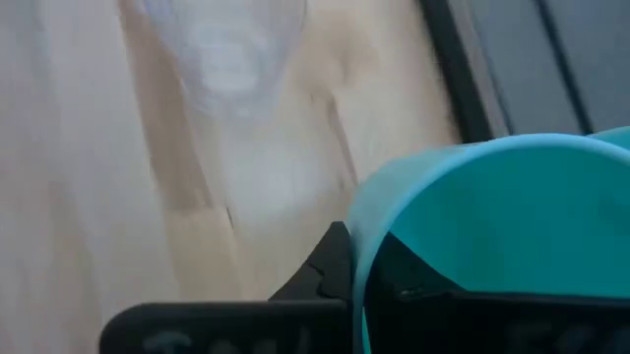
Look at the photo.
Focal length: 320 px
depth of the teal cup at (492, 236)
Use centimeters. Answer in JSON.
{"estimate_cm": 13.7}
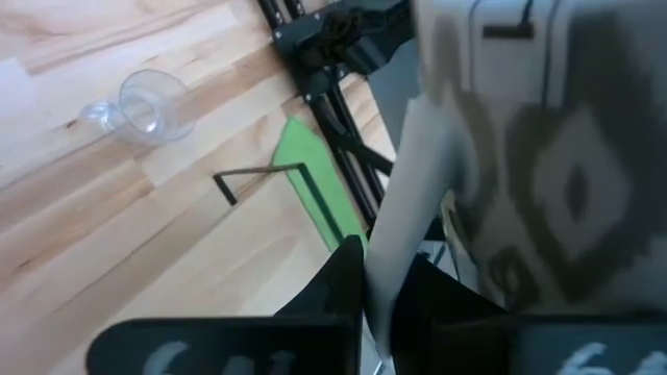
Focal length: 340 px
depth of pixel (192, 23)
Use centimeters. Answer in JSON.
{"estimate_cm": 44.6}
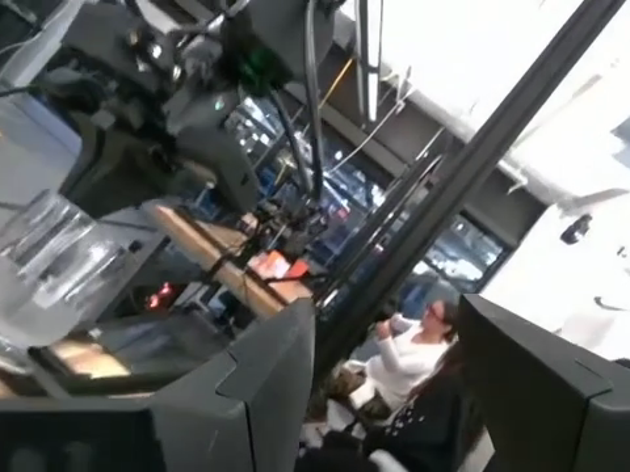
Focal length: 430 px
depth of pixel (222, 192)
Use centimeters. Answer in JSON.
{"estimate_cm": 28.2}
